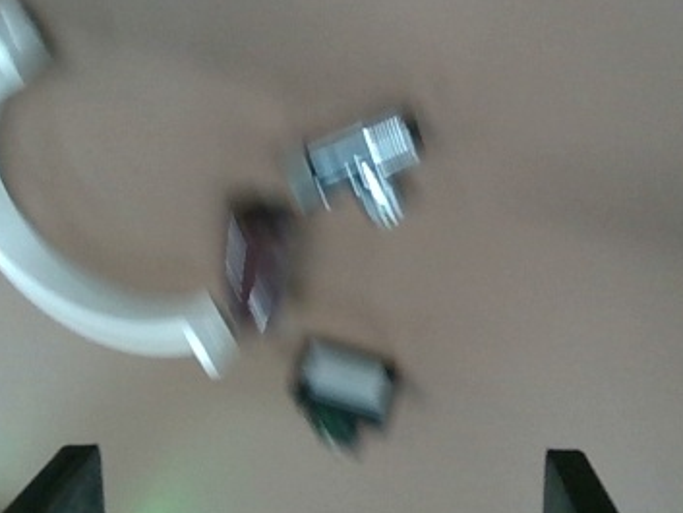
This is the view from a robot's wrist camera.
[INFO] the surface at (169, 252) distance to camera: 0.390 m.
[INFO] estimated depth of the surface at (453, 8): 0.275 m.
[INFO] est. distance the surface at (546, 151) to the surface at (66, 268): 0.263 m.
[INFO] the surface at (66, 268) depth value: 0.413 m.
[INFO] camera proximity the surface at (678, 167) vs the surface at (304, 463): The surface at (678, 167).
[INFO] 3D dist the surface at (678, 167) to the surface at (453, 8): 0.108 m.
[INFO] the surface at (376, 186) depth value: 0.308 m.
